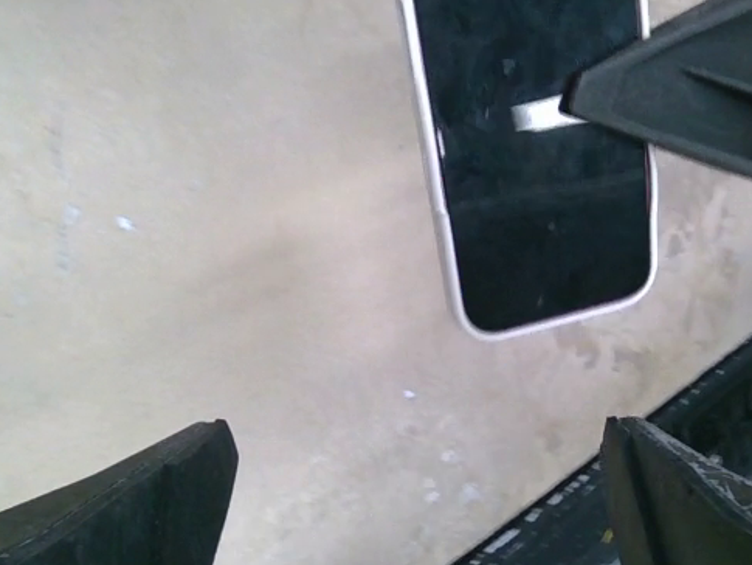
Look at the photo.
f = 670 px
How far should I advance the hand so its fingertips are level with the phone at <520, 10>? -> Roughly 4.5 inches
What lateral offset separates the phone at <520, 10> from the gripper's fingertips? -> 1.1 inches right
